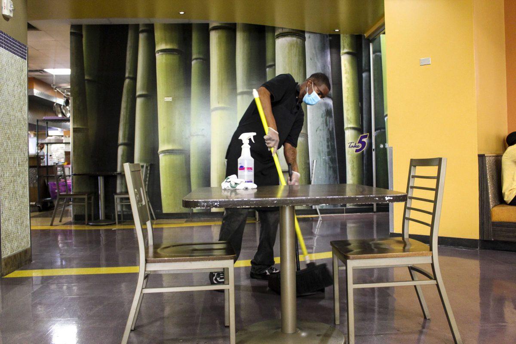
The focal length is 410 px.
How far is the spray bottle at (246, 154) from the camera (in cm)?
198.4
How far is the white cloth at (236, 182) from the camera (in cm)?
189.3
